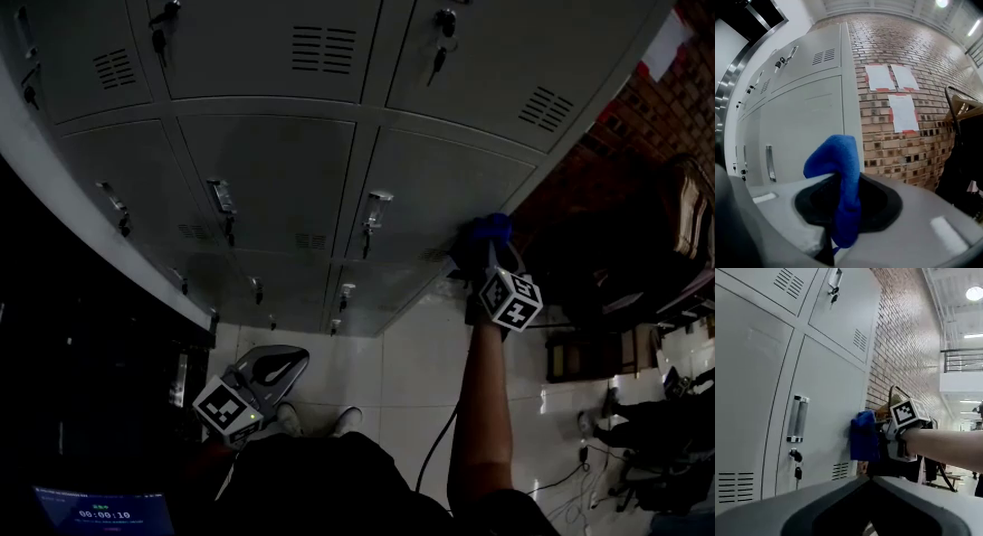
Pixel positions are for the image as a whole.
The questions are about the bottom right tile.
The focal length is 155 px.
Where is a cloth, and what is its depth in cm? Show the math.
Location: (862, 434)
Endpoints: (862, 411), (865, 461)
Span in the image = √((865 − 862)² + (461 − 411)²) = 50 px
Actual span ≈ 15.8 cm
Distance = focal length × actual span / span in the image = 155 × 15.8 / 50 = 49.0 cm
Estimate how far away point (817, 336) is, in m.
0.370
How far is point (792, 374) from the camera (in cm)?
31.9
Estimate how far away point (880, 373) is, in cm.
158.1
